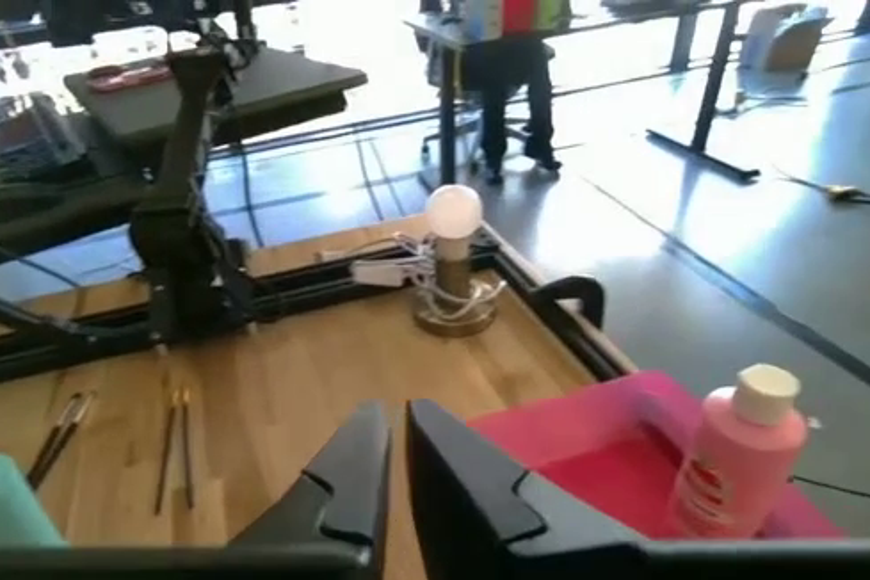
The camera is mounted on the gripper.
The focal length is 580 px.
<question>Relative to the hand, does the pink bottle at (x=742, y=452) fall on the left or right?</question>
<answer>right</answer>
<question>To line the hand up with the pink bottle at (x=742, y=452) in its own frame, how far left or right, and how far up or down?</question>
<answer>right: 0.203 m, down: 0.121 m</answer>
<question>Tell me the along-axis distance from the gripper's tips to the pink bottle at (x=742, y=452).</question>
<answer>0.171 m</answer>
